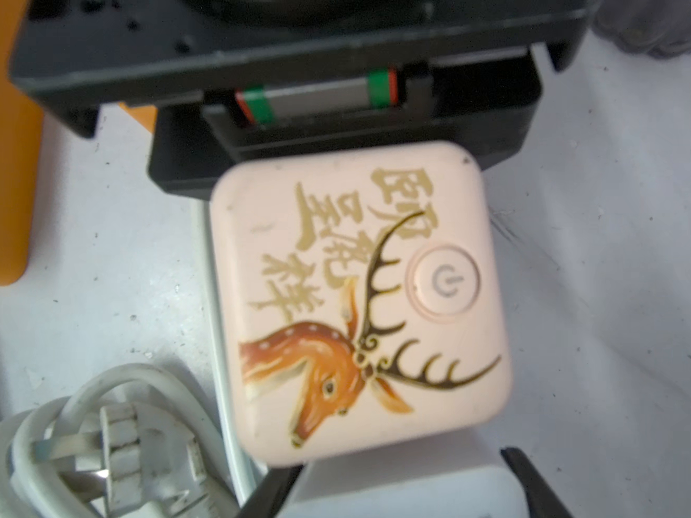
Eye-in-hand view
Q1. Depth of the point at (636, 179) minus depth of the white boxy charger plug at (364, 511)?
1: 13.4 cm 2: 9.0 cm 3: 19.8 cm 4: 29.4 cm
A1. 2

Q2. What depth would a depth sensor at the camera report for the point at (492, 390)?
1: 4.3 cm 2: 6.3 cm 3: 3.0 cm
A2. 2

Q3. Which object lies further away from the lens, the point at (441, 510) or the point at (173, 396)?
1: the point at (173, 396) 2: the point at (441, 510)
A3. 1

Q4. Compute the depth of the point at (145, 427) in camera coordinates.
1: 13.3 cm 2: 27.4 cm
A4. 1

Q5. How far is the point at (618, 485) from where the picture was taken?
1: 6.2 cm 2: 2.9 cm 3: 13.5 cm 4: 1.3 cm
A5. 3

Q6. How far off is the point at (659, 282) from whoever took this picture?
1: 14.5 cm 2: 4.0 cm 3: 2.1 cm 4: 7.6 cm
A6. 1

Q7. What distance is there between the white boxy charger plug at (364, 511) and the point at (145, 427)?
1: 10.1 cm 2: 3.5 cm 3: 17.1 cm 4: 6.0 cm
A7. 1

